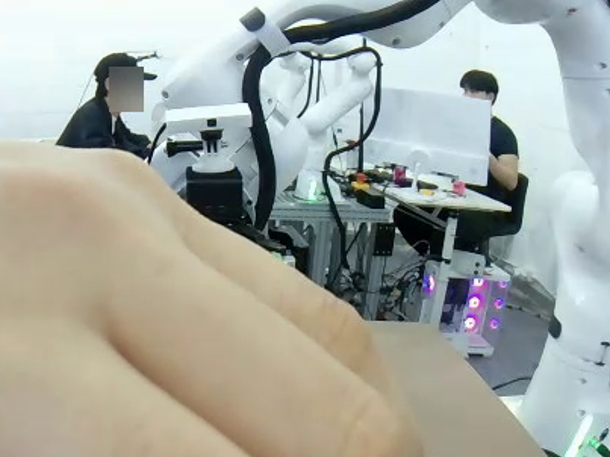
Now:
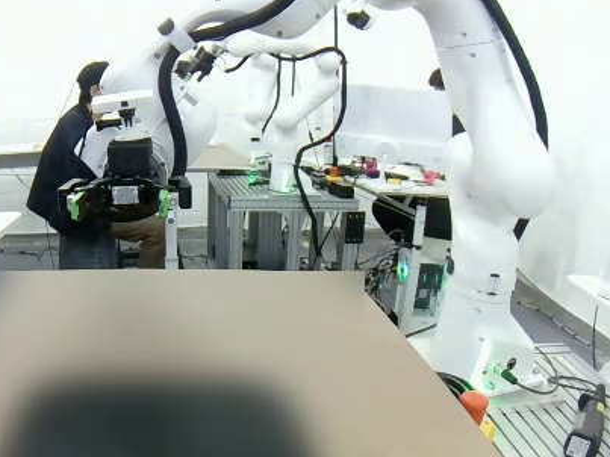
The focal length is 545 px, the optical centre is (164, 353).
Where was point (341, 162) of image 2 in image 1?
[365, 168]
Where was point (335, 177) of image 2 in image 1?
[362, 185]
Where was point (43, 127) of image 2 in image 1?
[47, 120]
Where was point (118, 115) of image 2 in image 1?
[199, 137]
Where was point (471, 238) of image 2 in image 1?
[579, 296]
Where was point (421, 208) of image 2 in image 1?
[452, 220]
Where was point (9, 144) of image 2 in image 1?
[12, 138]
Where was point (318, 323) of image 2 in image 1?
[425, 402]
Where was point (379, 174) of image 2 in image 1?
[410, 184]
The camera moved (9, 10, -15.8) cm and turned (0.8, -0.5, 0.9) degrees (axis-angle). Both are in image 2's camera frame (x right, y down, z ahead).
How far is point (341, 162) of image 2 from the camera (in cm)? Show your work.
Same point in image 1: (365, 168)
Lens distortion: too large to triangulate
Depth by eye: about 273.1 cm
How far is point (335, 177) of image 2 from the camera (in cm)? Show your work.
Same point in image 1: (362, 185)
Lens distortion: too large to triangulate
Depth by eye: about 248.1 cm
